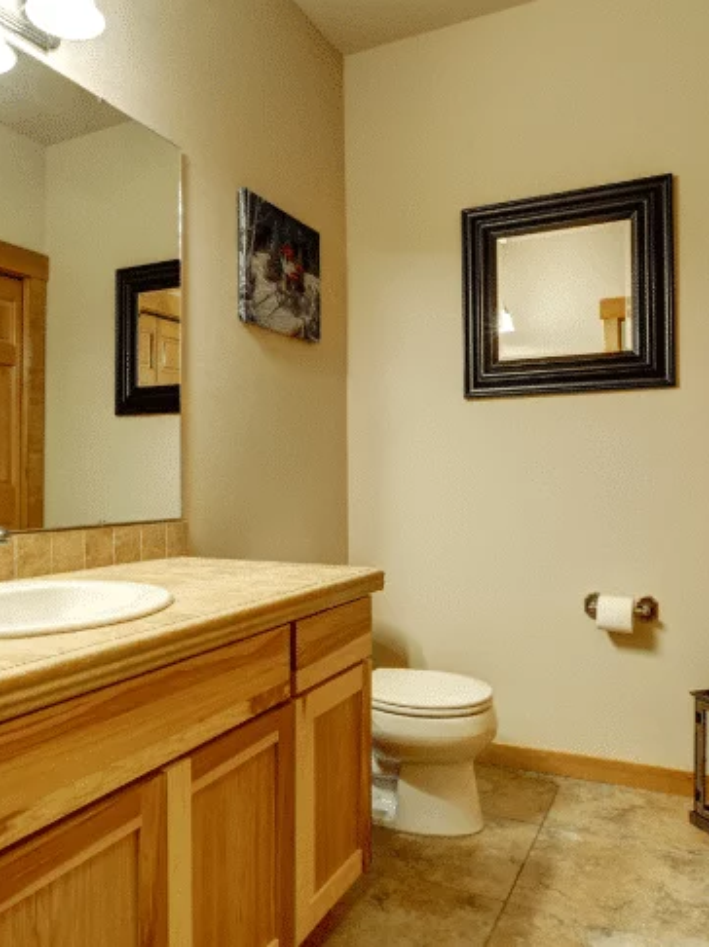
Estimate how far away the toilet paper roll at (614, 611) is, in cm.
239.6
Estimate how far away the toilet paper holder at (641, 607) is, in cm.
242.0
